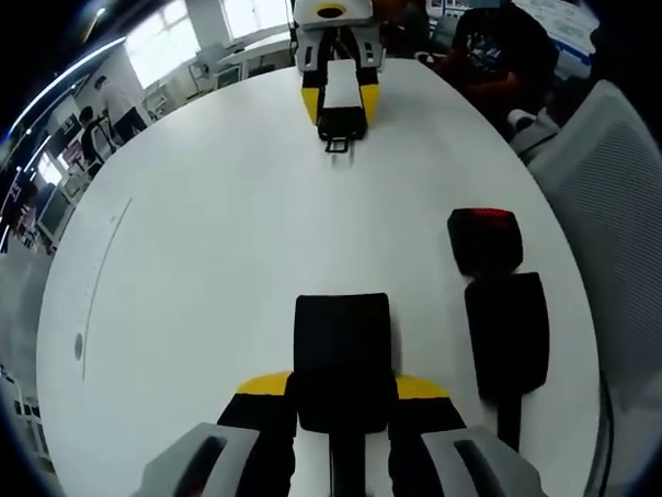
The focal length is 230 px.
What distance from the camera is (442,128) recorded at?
0.231 m

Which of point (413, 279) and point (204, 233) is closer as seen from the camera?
point (413, 279)

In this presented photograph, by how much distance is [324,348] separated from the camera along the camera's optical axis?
100 mm

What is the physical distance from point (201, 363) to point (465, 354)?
0.178 meters

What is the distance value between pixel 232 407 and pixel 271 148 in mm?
251

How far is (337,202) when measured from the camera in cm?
18.7

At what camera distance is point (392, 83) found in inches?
12.61

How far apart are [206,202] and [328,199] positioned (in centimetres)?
13.1

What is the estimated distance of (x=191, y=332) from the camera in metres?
0.146

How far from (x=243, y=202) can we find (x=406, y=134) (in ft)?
0.609

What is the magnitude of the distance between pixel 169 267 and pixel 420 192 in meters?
0.236

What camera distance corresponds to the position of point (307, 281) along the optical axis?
155mm

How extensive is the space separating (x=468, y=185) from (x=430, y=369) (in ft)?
0.523

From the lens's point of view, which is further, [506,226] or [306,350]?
[506,226]

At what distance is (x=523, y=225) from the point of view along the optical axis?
0.152 m

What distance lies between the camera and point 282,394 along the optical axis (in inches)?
3.08

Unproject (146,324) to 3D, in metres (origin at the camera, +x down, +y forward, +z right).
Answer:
(0.065, 0.155, -0.170)

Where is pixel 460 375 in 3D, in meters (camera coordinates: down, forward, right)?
(0.075, 0.108, 0.078)

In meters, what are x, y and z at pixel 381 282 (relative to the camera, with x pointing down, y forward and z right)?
(0.022, 0.147, 0.033)

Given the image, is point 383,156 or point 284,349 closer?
point 284,349

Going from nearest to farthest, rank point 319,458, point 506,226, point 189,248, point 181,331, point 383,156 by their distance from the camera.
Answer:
1. point 319,458
2. point 506,226
3. point 181,331
4. point 189,248
5. point 383,156

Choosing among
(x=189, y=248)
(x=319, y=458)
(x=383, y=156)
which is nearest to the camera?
(x=319, y=458)

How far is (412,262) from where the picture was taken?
151mm
